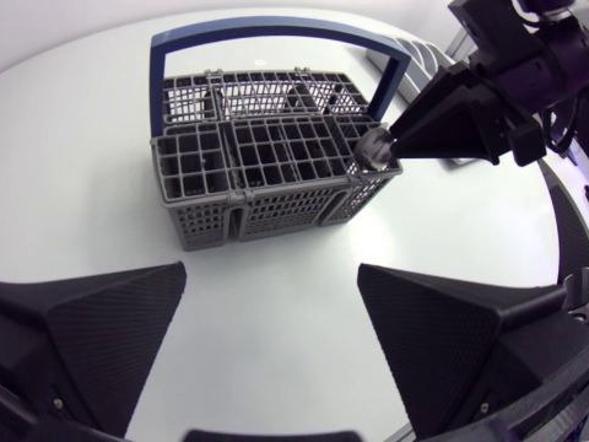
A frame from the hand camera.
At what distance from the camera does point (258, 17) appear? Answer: about 144 mm
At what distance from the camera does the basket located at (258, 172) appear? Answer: about 222 mm
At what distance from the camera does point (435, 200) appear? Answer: about 415 mm
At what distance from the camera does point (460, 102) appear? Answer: about 142 mm
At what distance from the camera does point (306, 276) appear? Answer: about 313 mm
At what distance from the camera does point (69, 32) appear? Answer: about 363 mm
